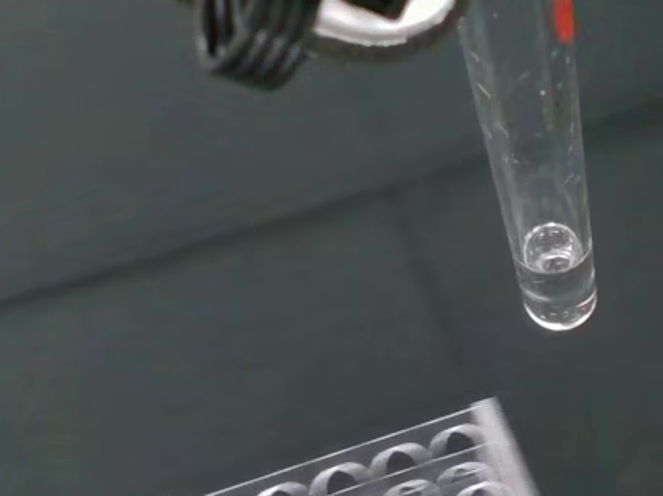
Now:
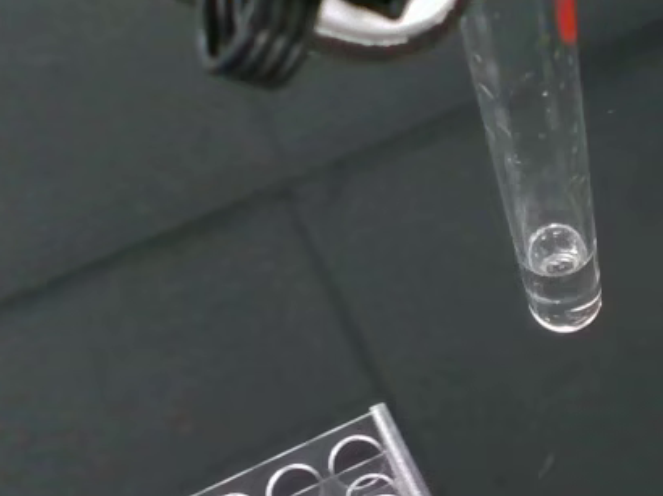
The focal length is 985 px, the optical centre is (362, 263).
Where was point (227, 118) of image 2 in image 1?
[338, 119]
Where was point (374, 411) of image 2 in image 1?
[473, 404]
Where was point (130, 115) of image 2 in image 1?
[246, 109]
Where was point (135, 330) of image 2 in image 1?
[246, 311]
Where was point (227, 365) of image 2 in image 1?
[332, 351]
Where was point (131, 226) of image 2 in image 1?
[245, 214]
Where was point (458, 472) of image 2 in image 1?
[550, 468]
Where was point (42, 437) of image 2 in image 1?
[159, 402]
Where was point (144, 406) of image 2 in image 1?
[254, 382]
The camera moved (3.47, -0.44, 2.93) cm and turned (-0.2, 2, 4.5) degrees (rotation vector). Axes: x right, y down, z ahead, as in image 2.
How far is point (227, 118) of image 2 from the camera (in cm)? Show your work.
In image 1: (338, 119)
Lens distortion: small
Corrected for the turn = (338, 119) rotated by (0.2, -2, -4.5) degrees = (292, 119)
Disparity in x = 292 − 227 = 65 px
Pixels from centre = 292 − 362 = -70 px
Depth = (focal length × move right − pixels from centre × move ahead) ÷ disparity = (985 × 3.47 − (-70) × 2.93) ÷ 65 = (3417.95 − (-205.1)) ÷ 65 = 3623.05 ÷ 65 = 55.7 cm
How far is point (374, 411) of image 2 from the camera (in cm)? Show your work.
In image 1: (473, 404)
Lens distortion: small
Corrected for the turn = (473, 404) rotated by (0.2, -2, -4.5) degrees = (449, 392)
Disparity in x = 449 − 374 = 75 px
Pixels from centre = 449 − 362 = 87 px
Depth = (focal length × move right − pixels from centre × move ahead) ÷ disparity = (985 × 3.47 − 87 × 2.93) ÷ 75 = (3417.95 − 254.91) ÷ 75 = 3163.04 ÷ 75 = 42.2 cm
